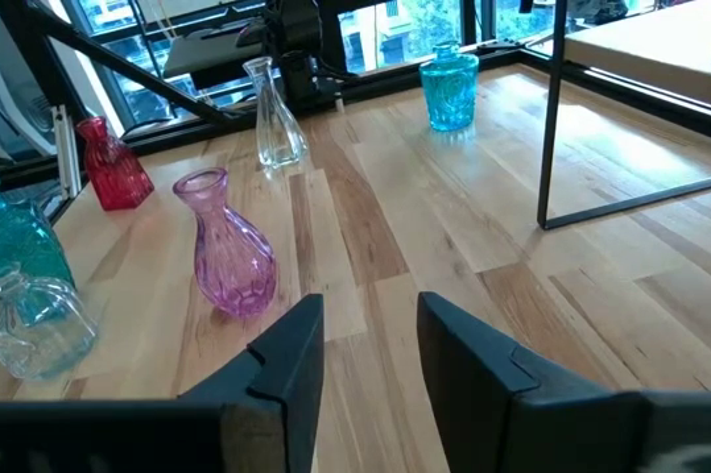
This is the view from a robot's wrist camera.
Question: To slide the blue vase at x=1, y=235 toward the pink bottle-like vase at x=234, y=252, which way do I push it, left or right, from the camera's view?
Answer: Right.

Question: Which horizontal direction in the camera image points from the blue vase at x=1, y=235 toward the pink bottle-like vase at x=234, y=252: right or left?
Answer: Right.

